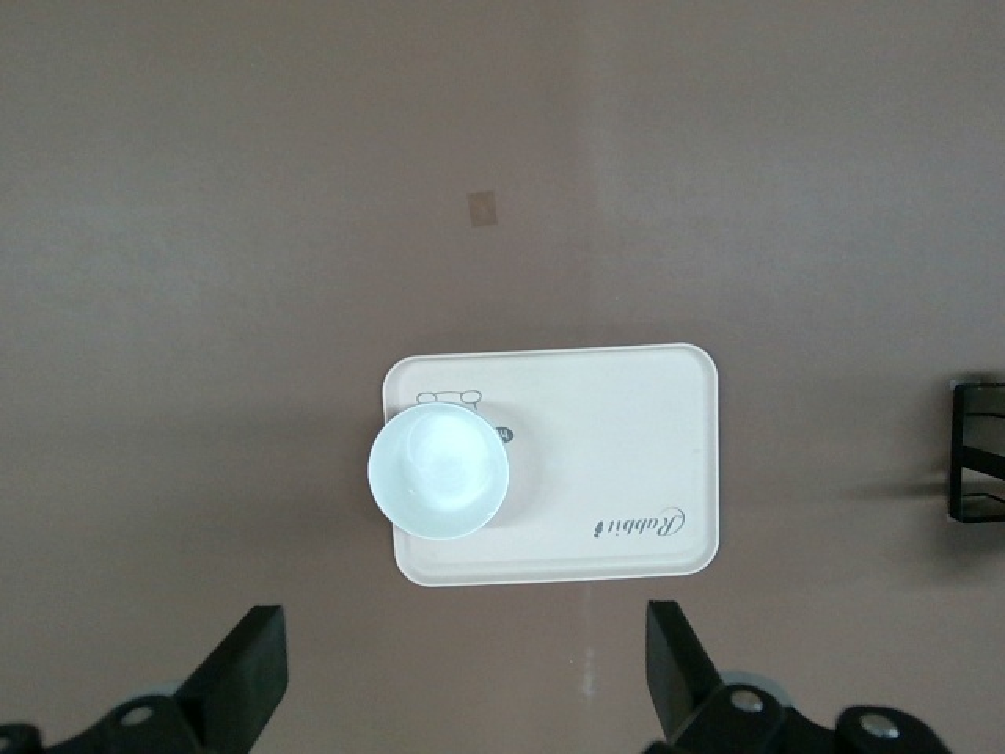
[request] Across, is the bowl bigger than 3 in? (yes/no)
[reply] yes
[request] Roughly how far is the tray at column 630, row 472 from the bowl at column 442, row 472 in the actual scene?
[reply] 6.9 in
